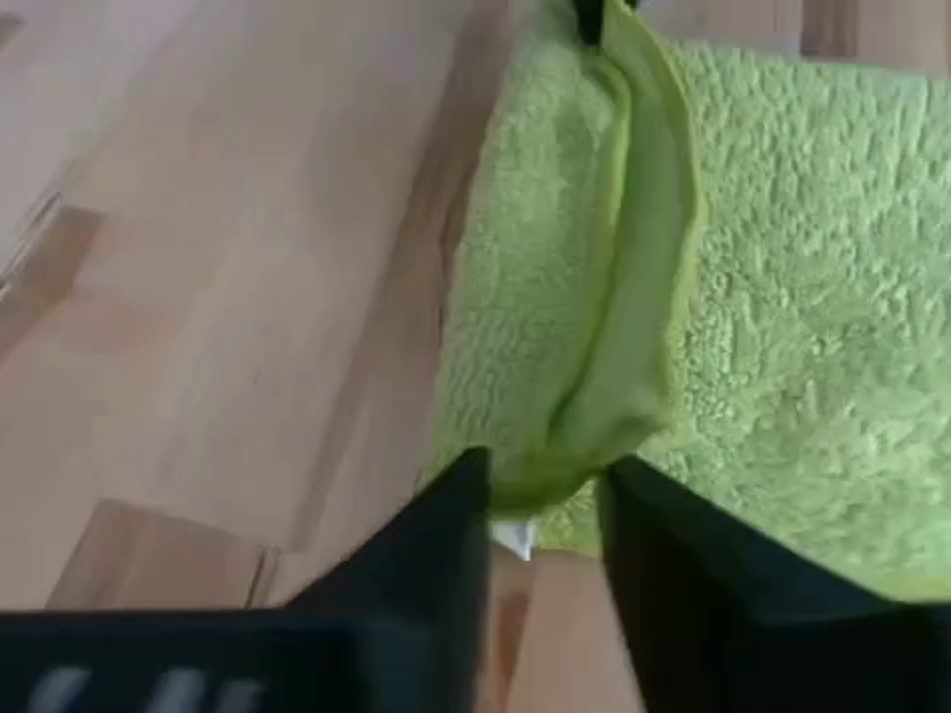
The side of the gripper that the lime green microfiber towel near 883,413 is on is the right.
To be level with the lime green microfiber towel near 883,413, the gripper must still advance 25 millimetres.
